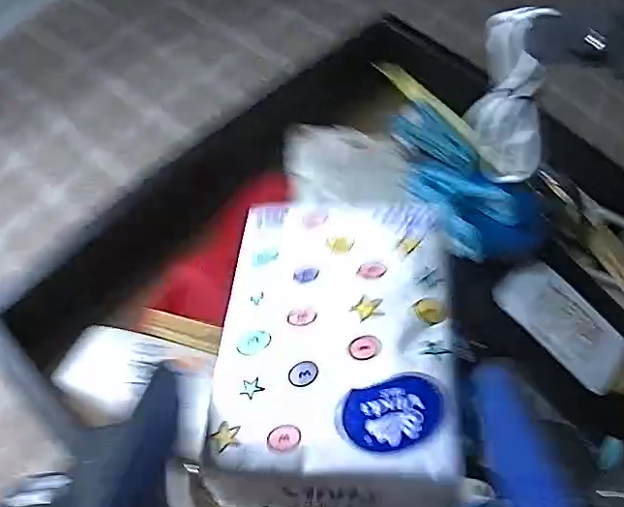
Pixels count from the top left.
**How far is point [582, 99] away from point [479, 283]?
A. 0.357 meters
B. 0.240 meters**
B. 0.240 meters

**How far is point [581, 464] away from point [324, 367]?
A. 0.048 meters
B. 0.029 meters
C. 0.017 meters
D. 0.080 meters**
D. 0.080 meters

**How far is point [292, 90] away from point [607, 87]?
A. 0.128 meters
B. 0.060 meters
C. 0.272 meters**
C. 0.272 meters

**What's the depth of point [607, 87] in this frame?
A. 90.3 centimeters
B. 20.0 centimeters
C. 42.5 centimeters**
C. 42.5 centimeters

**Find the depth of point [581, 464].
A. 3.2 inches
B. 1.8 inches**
A. 3.2 inches

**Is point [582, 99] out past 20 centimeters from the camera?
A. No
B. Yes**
B. Yes

